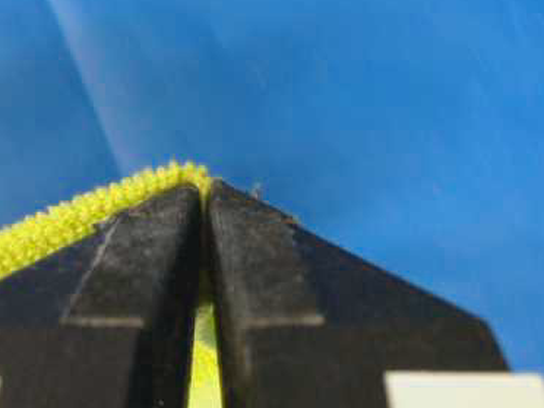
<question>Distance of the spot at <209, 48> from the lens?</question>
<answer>Close to 0.279 m.</answer>
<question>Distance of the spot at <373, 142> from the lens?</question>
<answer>Close to 0.279 m.</answer>
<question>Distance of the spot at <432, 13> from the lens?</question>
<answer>Close to 0.292 m.</answer>
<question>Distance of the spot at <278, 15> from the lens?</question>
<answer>Close to 0.285 m.</answer>
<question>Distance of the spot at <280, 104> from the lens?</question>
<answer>Close to 0.278 m.</answer>
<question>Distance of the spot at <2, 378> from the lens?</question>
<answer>Close to 0.078 m.</answer>
